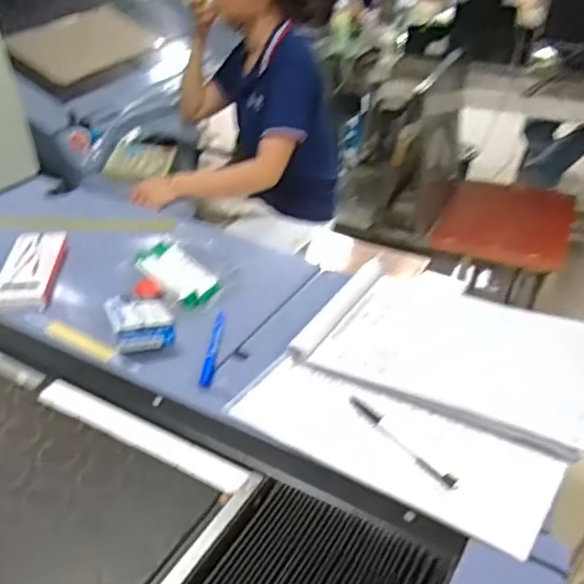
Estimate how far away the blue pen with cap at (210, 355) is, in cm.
72.7
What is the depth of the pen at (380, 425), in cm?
59.9
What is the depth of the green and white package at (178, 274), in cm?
88.6
